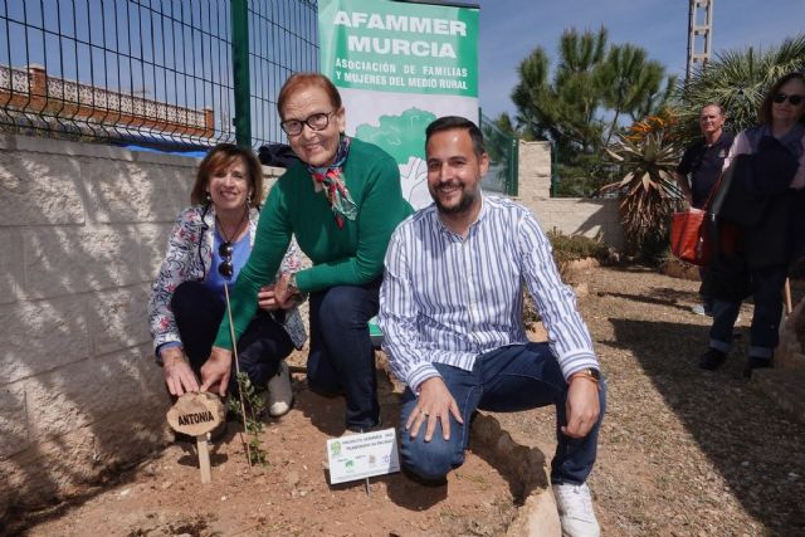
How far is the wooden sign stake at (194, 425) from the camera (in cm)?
205.5
